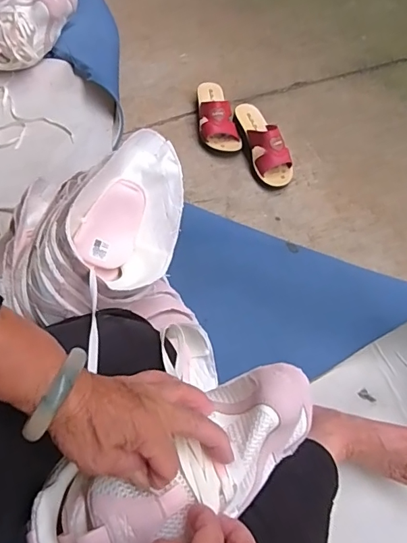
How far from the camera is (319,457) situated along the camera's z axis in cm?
62.4

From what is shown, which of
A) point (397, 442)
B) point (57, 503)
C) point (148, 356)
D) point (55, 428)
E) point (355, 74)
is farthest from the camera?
point (355, 74)

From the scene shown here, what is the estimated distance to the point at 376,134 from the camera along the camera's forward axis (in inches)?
43.02

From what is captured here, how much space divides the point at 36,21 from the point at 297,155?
27.22 inches

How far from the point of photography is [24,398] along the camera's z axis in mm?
300

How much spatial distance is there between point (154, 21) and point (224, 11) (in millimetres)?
215

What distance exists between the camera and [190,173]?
987 mm

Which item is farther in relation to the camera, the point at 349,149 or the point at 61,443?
the point at 349,149

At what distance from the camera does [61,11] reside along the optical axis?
1.000 meters

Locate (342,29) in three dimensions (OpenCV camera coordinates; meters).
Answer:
(0.406, -0.713, 1.296)

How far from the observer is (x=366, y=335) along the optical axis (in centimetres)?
79.0

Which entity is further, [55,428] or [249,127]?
[249,127]

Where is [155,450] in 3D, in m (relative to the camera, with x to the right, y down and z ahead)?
(-0.035, 0.120, 0.331)

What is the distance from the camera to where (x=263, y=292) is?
2.583ft

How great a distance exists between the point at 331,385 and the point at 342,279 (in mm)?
174

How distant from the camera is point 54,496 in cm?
37.4

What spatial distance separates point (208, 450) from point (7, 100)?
0.967 meters

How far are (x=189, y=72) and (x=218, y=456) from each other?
1.028 m

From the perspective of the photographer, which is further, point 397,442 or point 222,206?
point 222,206

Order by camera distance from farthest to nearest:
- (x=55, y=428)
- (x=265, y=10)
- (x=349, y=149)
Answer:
(x=265, y=10), (x=349, y=149), (x=55, y=428)

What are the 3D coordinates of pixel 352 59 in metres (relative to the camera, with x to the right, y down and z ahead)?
(0.406, -0.585, 1.222)

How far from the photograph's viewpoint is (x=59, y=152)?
930 mm

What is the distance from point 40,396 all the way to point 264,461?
0.684ft
